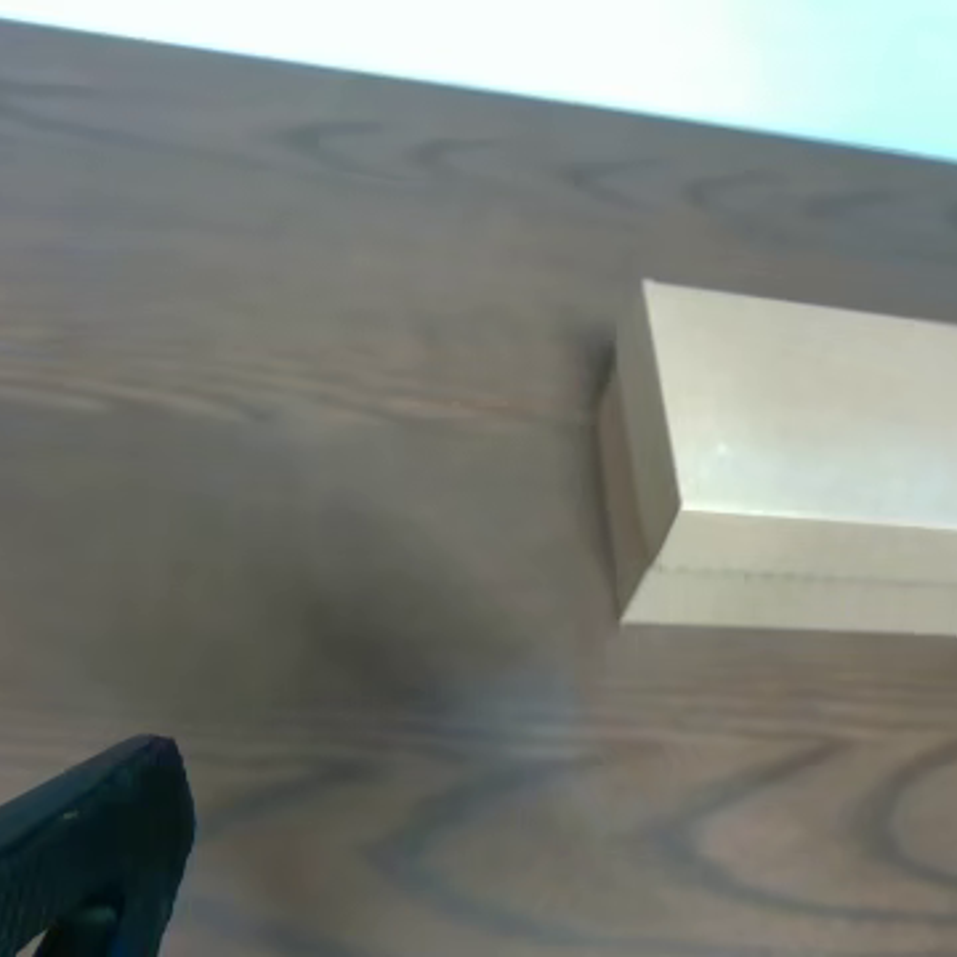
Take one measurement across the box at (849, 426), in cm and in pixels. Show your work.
Real span ≈ 15.7 cm
Edge pixels: (841, 628), (854, 312)
Span in pixels = √((854 - 841)² + (628 - 312)²) = 316 px
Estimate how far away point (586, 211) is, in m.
0.608
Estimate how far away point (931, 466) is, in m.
0.378
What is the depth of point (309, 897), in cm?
31.7
